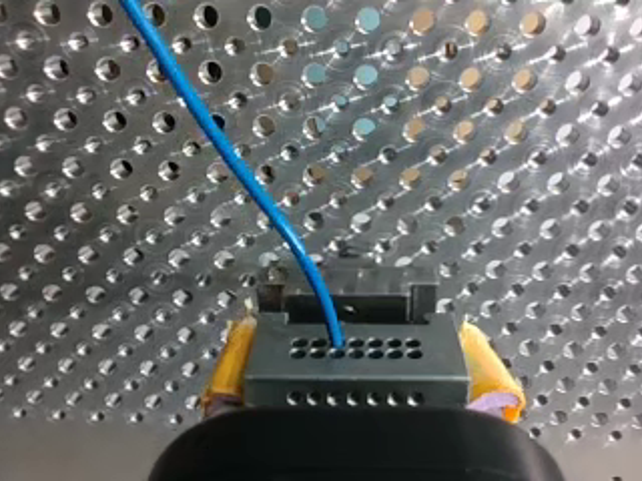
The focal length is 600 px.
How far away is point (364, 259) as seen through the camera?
268 millimetres

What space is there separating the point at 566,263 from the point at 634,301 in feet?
0.124

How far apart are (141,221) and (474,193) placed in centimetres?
14.4

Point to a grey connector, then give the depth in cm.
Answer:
(356, 363), 11.3 cm

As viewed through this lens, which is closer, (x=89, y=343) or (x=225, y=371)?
(x=225, y=371)

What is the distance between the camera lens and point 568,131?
0.788ft

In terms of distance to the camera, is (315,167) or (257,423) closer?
(257,423)

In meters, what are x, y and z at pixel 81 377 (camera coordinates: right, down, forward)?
(-0.119, 0.068, 0.304)

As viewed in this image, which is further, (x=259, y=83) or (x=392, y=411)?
(x=259, y=83)

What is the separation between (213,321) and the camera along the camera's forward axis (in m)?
0.287

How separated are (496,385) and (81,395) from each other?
25.7 cm

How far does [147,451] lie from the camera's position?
32.2 cm

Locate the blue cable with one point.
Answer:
(243,177)

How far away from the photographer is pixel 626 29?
0.727ft

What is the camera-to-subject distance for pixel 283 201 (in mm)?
260

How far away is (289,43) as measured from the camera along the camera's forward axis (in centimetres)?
23.4

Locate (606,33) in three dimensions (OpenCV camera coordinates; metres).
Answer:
(0.106, -0.077, 0.223)

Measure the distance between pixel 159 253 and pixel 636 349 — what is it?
0.224m

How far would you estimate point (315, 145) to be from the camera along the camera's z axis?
0.248m
